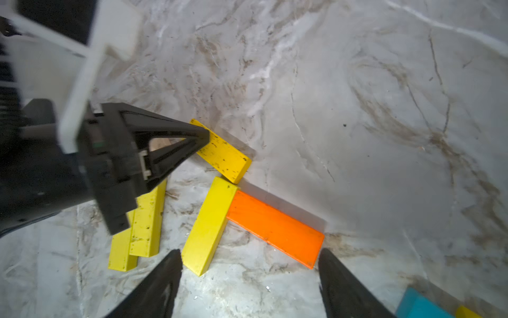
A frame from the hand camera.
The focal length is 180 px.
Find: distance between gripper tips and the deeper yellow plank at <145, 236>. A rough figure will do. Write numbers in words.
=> Sixteen centimetres
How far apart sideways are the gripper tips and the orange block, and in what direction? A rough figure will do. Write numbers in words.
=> Right: two centimetres
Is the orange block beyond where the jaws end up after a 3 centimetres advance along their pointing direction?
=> Yes
